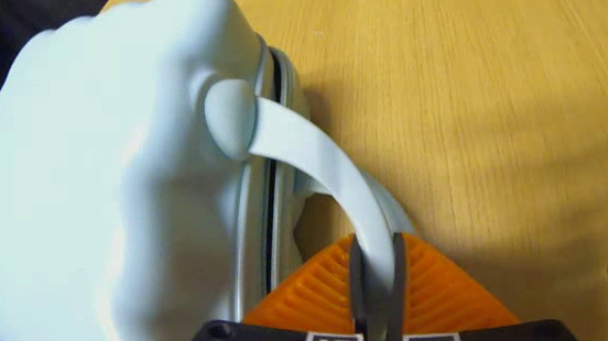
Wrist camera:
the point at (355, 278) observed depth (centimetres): 12.1
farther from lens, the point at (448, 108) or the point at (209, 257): point at (448, 108)
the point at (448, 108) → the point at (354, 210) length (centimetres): 14.5
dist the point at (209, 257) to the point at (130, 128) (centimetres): 6.9
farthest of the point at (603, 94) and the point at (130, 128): point at (603, 94)
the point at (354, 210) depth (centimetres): 14.2
